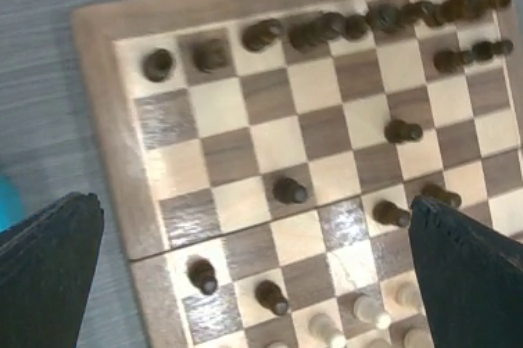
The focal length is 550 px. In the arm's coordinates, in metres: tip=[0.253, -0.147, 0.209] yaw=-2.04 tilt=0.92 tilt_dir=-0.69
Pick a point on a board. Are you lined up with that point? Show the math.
Board: at (199, 144)
Going straight down, the gripper lands at: (174, 176)
Gap right in the picture ~ 0.014 m
Gap up in the picture ~ 0.018 m
Picture right, in the arm's axes = (cos(yaw), sin(yaw)) = (cos(-2.04), sin(-2.04)) = (-0.452, -0.892)
Picture up, in the arm's axes = (-sin(yaw), cos(yaw)) = (0.892, -0.452)
Move = gap right * picture right + gap up * picture up = 0.014 * (-0.452, -0.892) + 0.018 * (0.892, -0.452) = (0.010, -0.021) m
Goal = tip + move = (0.253, -0.147) + (0.010, -0.021) = (0.263, -0.168) m
Length of the move = sqrt(0.010**2 + (-0.021)**2) = 0.023 m
Lined up (within 0.02 m)? 0.023 >= 0.02, so no
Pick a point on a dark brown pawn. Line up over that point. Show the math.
Dark brown pawn: at (269, 296)
Going straight down, the gripper lands at: (174, 176)
Gap right in the picture ~ 0.054 m
Gap up in the picture ~ -0.069 m
Picture right, in the arm's axes = (cos(yaw), sin(yaw)) = (cos(-2.04), sin(-2.04)) = (-0.452, -0.892)
Picture up, in the arm's axes = (-sin(yaw), cos(yaw)) = (0.892, -0.452)
Move = gap right * picture right + gap up * picture up = 0.054 * (-0.452, -0.892) + (-0.069) * (0.892, -0.452) = (-0.086, -0.017) m
Goal = tip + move = (0.253, -0.147) + (-0.086, -0.017) = (0.167, -0.164) m
Length of the move = sqrt((-0.086)**2 + (-0.017)**2) = 0.088 m
Lined up to begin with (within 0.02 m)? 0.088 >= 0.02, so no
